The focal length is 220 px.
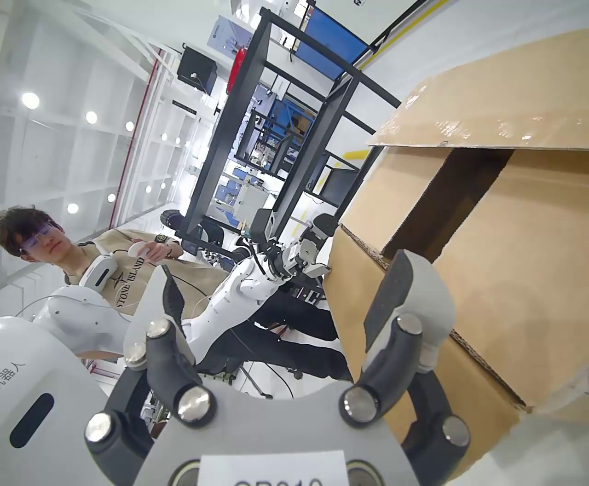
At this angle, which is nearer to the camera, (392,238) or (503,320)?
(503,320)

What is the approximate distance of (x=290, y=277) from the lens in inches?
18.29

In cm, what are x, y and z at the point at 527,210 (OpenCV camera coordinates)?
(15.8, -2.0, 13.8)

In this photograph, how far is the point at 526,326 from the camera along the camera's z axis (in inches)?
4.48

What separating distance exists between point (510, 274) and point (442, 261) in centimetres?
5.3

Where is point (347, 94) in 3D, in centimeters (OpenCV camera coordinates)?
(18.8, -48.1, 71.4)

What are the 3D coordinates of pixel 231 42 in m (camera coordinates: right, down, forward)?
(-0.806, -2.690, 2.860)

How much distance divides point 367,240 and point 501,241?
0.153 meters

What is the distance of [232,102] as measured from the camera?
687 mm

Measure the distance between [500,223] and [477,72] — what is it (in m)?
0.170

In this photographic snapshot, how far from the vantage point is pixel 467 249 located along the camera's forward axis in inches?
6.62

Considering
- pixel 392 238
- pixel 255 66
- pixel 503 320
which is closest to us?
pixel 503 320

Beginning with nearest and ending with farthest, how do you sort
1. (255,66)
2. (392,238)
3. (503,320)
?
(503,320) < (392,238) < (255,66)

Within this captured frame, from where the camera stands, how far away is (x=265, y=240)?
42.6 cm

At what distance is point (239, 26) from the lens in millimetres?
2766

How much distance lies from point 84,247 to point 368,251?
1076 millimetres

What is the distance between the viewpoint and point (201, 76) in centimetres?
312.5

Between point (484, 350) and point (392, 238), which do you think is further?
point (392, 238)

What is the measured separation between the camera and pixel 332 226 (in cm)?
44.7

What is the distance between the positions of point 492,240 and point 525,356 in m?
0.079

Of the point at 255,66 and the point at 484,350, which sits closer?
the point at 484,350

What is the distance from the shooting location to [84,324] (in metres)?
0.462

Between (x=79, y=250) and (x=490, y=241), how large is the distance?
3.835 ft
